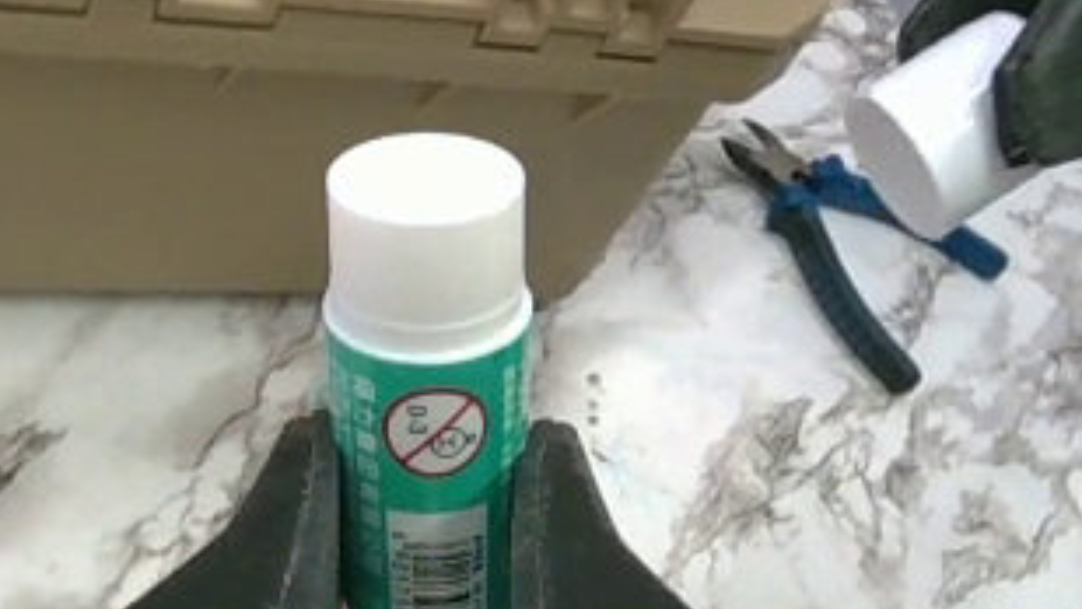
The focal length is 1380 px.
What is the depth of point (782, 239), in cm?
65.1
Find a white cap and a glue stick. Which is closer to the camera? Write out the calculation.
White cap: at (926, 127), depth ≈ 15.5 cm
Glue stick: at (428, 309), depth ≈ 11.9 cm
Comparison: 11.9 < 15.5
Answer: glue stick
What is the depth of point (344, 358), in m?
0.124
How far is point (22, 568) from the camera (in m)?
0.434
